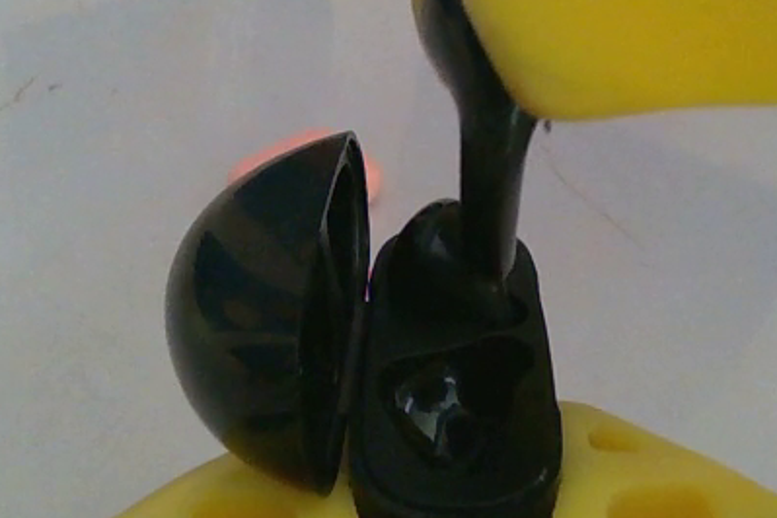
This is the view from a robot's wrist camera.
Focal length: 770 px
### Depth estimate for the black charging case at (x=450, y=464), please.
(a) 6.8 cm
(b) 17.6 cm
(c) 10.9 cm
a

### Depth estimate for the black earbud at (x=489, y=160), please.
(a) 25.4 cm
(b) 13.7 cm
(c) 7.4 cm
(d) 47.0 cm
c

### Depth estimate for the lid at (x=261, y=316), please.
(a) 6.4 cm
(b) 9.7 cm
a

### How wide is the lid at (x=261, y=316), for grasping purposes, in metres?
0.021 m.

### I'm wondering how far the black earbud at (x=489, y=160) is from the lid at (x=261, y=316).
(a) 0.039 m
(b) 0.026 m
b

